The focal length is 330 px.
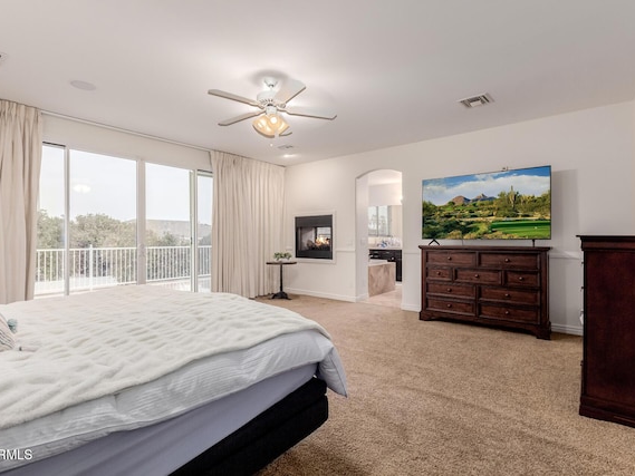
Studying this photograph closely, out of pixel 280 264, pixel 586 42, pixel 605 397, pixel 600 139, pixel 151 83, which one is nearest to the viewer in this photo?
pixel 605 397

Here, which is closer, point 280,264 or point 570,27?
point 570,27

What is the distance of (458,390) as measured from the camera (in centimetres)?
243

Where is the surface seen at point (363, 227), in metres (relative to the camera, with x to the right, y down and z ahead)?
(0.83, -0.18, 6.02)

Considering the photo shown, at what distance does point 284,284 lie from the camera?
22.1 feet

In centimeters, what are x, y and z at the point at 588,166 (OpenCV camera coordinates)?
(315, -83, 388)

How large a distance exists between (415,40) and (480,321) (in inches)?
129

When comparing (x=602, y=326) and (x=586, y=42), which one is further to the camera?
(x=586, y=42)

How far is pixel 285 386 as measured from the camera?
147 centimetres

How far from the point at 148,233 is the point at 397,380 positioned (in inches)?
164

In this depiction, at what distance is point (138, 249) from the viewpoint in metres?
4.69

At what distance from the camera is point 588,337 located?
6.95 ft

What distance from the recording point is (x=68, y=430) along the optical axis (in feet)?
2.74

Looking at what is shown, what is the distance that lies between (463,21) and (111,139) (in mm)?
4393

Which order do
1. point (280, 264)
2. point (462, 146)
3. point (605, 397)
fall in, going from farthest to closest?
1. point (280, 264)
2. point (462, 146)
3. point (605, 397)

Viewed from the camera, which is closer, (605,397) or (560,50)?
(605,397)

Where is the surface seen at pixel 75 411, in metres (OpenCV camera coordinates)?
(-0.66, 0.47, 0.87)

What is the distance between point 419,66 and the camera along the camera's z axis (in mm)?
2842

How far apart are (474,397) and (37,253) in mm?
5015

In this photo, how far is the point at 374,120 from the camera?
4135mm

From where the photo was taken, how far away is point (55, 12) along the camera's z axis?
83.5 inches

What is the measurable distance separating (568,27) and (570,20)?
0.27 ft

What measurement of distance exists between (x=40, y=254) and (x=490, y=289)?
5.73 meters
